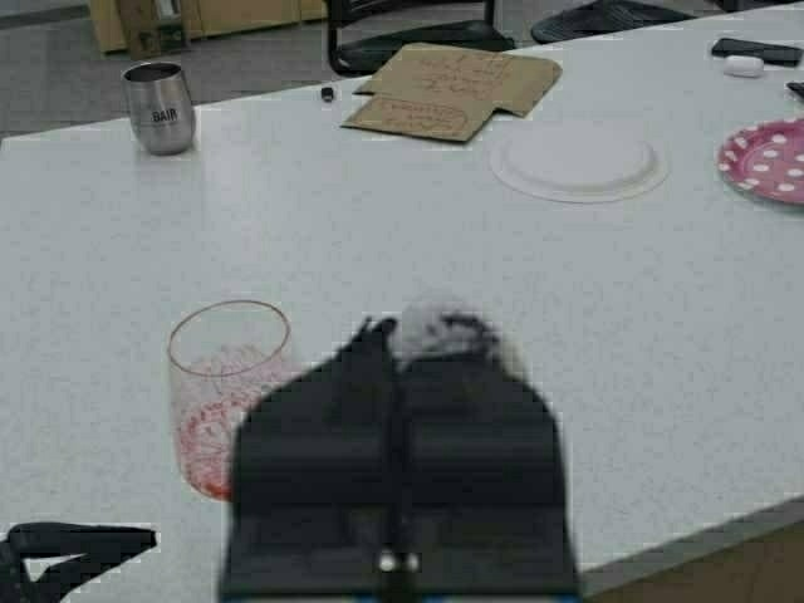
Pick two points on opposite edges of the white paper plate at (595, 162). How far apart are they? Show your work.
True size ≈ 20.9 cm
Endpoints: (491, 162), (666, 162)
Size in pixels = 666 - 491 = 175 px
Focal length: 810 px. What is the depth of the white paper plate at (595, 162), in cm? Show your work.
Distance from the camera = focal length × true size / size in pixels = 810 × 20.9 / 175 = 96.7 cm
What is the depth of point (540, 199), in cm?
91.3
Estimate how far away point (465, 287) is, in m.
0.781
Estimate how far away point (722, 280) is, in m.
0.773
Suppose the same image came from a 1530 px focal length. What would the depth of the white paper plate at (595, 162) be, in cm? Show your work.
Distance from the camera = focal length × true size / size in pixels = 1530 × 20.9 / 175 = 182.7 cm
